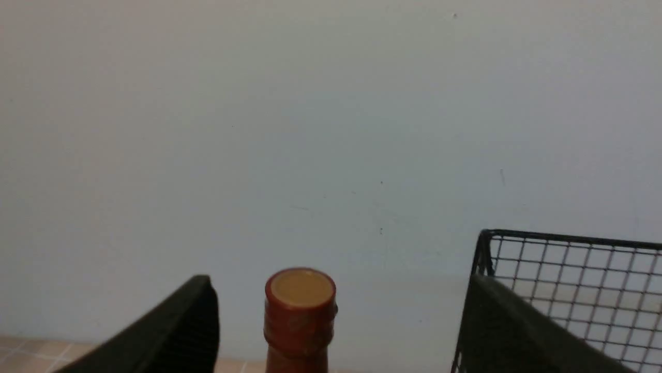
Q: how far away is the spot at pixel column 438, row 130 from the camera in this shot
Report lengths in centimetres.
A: 40.5 centimetres or so.
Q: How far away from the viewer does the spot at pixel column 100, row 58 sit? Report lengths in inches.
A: The depth is 15.9 inches.
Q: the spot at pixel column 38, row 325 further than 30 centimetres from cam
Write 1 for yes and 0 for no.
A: 1
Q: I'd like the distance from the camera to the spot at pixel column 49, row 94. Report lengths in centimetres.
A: Maybe 42.0 centimetres.
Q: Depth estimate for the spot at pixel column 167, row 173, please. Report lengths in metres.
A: It's about 0.442 metres away.
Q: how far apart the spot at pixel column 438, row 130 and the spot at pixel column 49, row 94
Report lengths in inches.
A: ~13.7 inches
